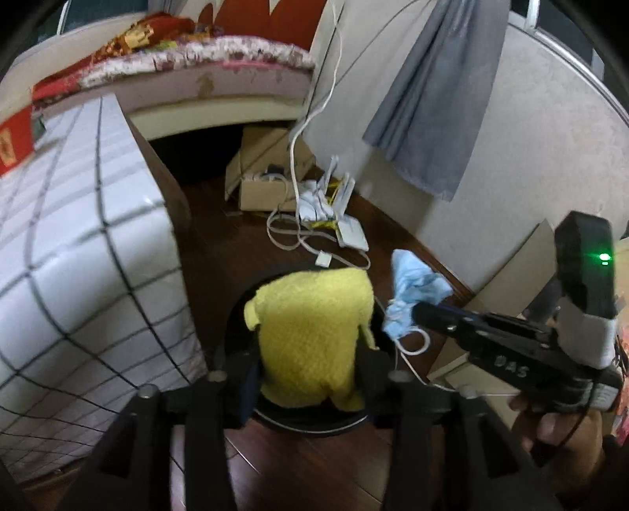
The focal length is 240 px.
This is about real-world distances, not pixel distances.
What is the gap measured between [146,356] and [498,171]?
0.82 m

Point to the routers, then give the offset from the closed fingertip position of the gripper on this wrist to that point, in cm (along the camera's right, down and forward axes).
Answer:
(346, 224), offset (13.0, -17.9, 65.0)

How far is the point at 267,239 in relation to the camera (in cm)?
72.0

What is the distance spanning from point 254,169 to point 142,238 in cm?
89.4

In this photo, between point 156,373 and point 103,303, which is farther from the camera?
point 156,373

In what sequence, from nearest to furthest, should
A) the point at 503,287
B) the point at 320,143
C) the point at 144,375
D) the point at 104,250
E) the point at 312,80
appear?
the point at 104,250 < the point at 144,375 < the point at 503,287 < the point at 312,80 < the point at 320,143

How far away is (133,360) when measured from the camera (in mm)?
133

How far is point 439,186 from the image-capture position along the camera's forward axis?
49.0 centimetres

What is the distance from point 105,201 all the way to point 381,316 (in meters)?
0.34

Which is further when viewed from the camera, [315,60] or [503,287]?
[315,60]

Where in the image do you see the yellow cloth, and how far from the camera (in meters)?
(315, 334), 0.094 meters

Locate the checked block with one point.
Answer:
(79,243)

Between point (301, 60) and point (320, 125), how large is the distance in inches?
11.74

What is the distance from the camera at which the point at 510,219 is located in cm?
51.1

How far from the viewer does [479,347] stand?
98 mm

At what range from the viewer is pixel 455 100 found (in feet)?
1.20

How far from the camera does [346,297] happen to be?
0.342ft

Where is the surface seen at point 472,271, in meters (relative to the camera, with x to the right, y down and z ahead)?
(0.556, 0.011, 0.672)

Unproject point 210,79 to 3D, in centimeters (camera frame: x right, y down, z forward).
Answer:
(-27.0, -52.8, 47.8)

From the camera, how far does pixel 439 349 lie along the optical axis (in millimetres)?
602
